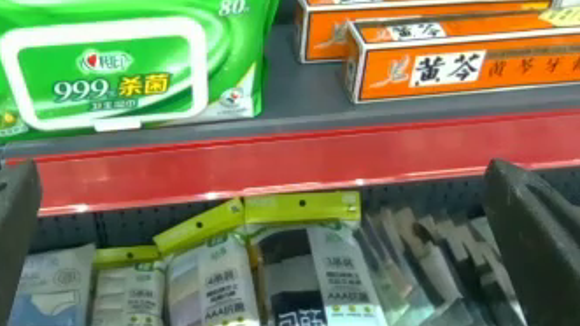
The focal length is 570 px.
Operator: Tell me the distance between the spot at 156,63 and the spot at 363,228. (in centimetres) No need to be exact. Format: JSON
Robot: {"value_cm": 59}
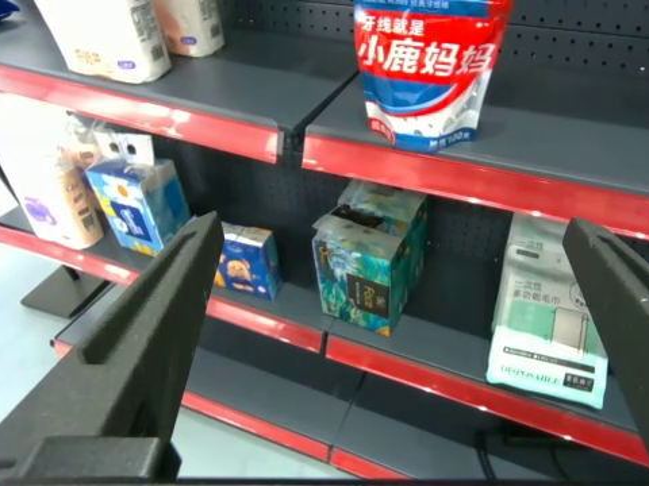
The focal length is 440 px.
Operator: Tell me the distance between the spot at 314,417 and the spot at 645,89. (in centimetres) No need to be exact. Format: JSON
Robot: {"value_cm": 87}
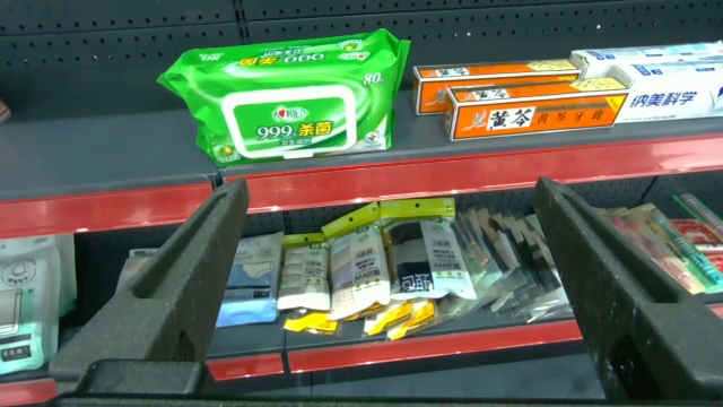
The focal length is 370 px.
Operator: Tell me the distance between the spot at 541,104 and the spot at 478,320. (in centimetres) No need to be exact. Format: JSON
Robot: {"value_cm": 51}
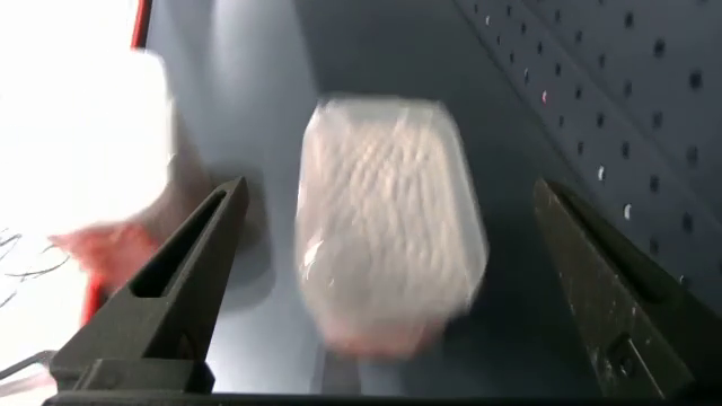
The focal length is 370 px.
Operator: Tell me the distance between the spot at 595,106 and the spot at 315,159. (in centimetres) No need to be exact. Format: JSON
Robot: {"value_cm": 19}
